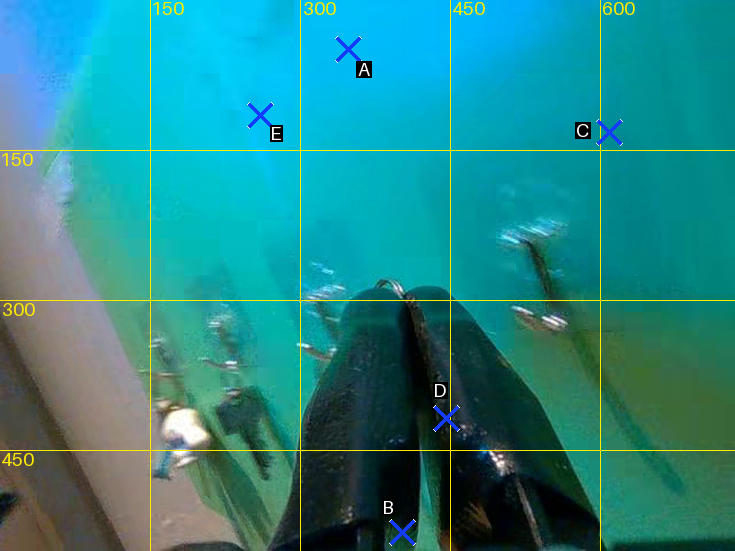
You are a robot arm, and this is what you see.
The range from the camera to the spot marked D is 6.4 cm.
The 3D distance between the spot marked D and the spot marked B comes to 1.6 cm.
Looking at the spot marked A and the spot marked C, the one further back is the spot marked A.
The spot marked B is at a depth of 6.2 cm.
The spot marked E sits 15.7 cm from the camera.
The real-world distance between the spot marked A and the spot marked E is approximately 4.7 cm.
